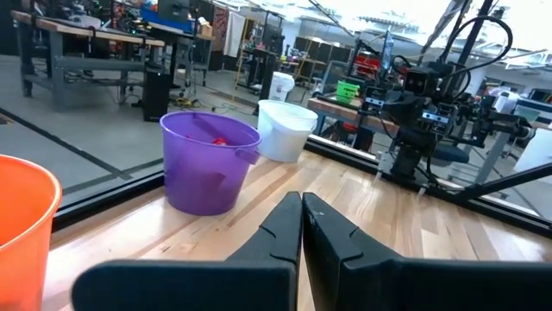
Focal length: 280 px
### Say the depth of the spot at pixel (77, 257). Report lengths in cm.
28.5 centimeters

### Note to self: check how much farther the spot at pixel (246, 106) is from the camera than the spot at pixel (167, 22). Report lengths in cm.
78.1 centimeters

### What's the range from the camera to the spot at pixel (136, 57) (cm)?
375.2 centimeters

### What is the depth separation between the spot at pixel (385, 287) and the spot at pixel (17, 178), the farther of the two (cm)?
17.3 centimeters

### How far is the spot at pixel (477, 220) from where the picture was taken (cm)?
60.8 centimeters

